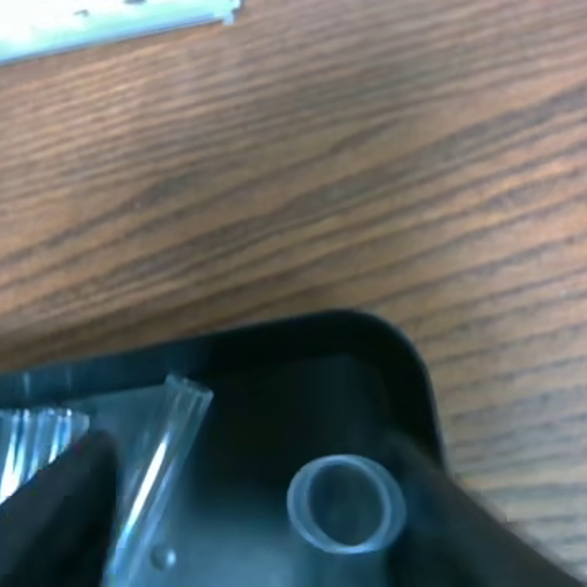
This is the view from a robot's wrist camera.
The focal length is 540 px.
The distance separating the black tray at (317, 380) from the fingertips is 8.0 centimetres.
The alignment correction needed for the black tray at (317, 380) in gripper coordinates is 2.3 centimetres right and 3.3 centimetres down.
